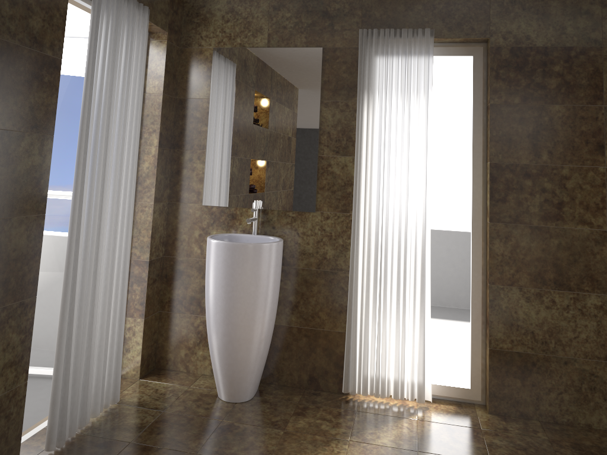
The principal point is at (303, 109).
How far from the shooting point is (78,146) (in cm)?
248

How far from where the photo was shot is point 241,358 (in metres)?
2.87

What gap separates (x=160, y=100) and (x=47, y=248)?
1179 mm

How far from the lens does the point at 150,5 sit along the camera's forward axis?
319cm

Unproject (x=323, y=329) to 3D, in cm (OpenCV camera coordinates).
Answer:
(12, 135, 316)

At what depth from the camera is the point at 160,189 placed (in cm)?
336

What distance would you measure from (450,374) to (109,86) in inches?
117

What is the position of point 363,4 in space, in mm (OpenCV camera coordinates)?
(393, -694, 3376)

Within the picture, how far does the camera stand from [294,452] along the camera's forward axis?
2418 mm

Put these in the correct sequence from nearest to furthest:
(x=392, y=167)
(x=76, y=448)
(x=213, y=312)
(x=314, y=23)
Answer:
1. (x=76, y=448)
2. (x=213, y=312)
3. (x=392, y=167)
4. (x=314, y=23)

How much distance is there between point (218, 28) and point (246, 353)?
6.80 feet

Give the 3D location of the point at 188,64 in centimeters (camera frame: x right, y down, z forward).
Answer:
(-81, -32, 358)

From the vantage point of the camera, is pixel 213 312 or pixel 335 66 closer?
pixel 213 312

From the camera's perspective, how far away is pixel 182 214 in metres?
3.45

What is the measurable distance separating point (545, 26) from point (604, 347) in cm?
186

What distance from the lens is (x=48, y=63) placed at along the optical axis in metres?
2.31

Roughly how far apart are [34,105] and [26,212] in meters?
0.46

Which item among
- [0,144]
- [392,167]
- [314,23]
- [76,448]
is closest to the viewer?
[0,144]

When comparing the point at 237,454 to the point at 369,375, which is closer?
the point at 237,454

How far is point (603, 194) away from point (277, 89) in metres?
2.05

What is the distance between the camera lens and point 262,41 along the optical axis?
349 cm

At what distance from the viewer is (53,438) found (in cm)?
230
